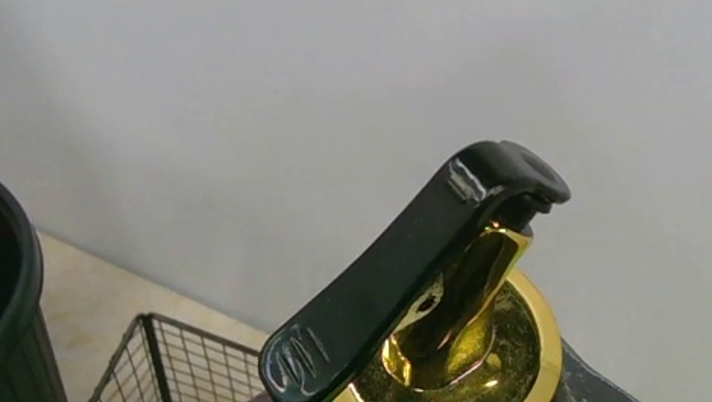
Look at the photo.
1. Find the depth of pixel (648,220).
About 393 millimeters.
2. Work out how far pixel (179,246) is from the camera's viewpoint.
Roughly 661 millimeters from the viewpoint.
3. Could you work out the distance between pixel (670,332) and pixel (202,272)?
Straight line: 437 millimeters.
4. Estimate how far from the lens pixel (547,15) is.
About 359 millimeters.
